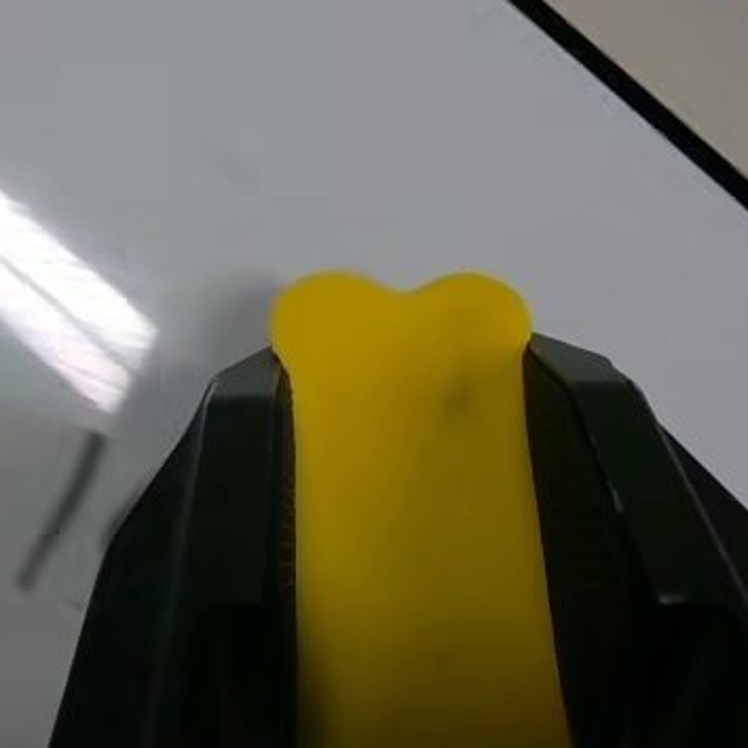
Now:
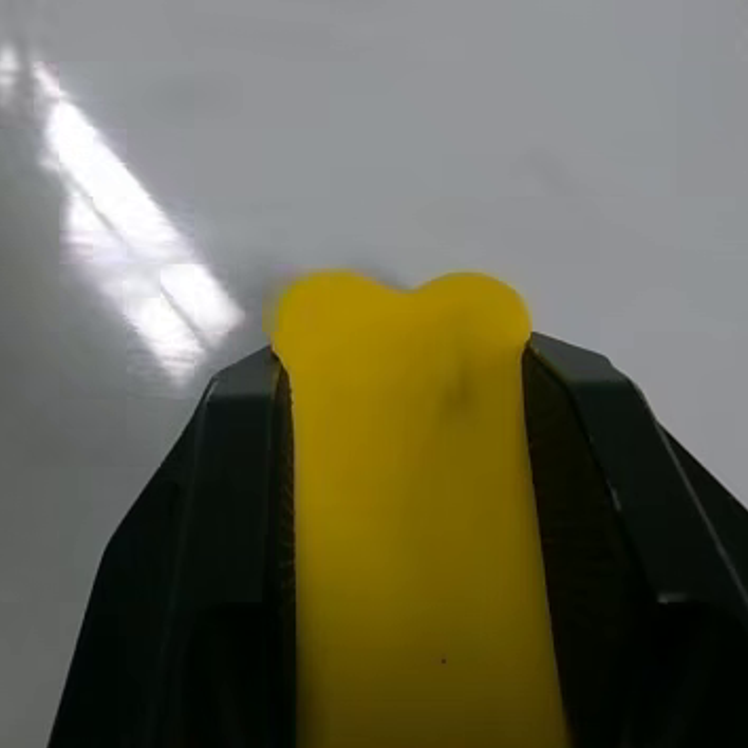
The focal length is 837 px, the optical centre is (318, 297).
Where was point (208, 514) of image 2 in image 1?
on the gripper
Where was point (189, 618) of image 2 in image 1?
on the gripper
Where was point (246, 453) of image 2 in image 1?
on the gripper
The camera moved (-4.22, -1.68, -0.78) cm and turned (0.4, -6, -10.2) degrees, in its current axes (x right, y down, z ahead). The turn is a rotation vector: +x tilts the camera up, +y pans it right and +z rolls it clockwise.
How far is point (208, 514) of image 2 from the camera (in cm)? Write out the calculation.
In image 1: it moves with the camera, so can't triangulate
Depth ≈ 6.6 cm
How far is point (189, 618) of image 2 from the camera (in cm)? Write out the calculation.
In image 1: it moves with the camera, so can't triangulate
Depth ≈ 6.0 cm
